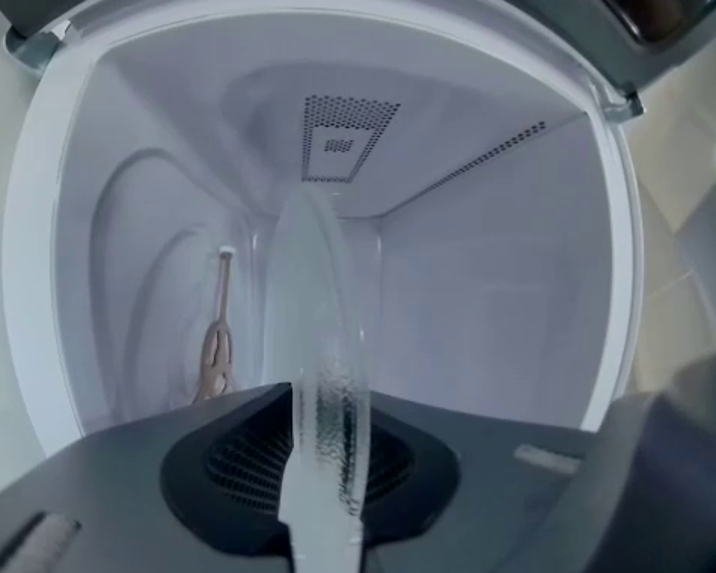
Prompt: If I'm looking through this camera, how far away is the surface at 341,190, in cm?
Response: 21.3cm from the camera.

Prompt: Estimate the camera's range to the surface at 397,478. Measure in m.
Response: The camera is 0.058m from the surface at 397,478.

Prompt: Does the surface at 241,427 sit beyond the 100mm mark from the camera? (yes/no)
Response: no

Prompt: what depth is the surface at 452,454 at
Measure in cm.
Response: Roughly 5.3cm.

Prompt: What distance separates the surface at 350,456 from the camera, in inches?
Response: Somewhere near 3.0in.

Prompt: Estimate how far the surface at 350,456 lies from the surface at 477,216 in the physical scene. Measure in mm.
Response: It's about 147mm.

